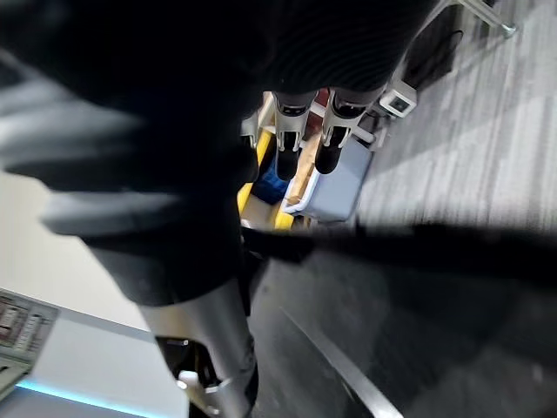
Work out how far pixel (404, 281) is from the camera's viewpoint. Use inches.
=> From where the picture was taken, pixel (404, 281) is about 4.9 in away.
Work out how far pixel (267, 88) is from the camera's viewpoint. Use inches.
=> From where the picture was taken, pixel (267, 88) is about 2.5 in away.
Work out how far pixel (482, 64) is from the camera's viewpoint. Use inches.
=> From where the picture was taken, pixel (482, 64) is about 37.3 in away.
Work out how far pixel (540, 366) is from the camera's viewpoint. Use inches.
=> From where the picture was taken, pixel (540, 366) is about 2.7 in away.
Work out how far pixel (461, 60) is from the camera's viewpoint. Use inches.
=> From where the picture was taken, pixel (461, 60) is about 42.0 in away.
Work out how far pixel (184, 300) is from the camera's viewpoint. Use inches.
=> From where the picture was taken, pixel (184, 300) is about 2.6 in away.
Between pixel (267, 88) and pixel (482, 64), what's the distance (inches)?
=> Between pixel (267, 88) and pixel (482, 64), the distance is 51.1 in.
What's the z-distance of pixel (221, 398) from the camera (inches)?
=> From where the picture was taken, pixel (221, 398) is about 3.3 in away.
